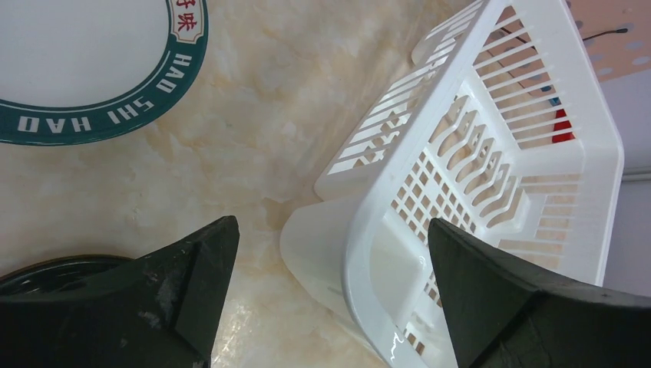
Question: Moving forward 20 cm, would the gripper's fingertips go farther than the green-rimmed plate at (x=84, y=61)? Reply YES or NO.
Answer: YES

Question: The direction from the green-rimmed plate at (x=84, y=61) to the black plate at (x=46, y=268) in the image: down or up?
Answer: down

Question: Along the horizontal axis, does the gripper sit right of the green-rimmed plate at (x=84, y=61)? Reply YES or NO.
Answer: YES

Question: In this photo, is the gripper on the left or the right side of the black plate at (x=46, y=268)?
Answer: right

